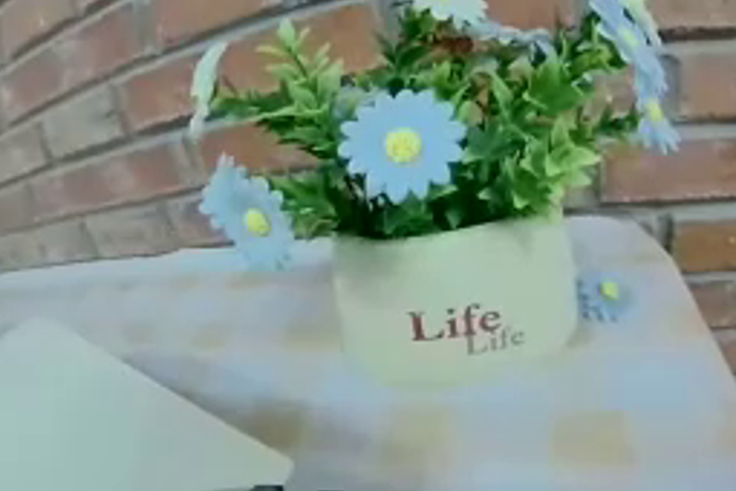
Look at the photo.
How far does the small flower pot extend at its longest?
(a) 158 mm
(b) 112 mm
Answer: b
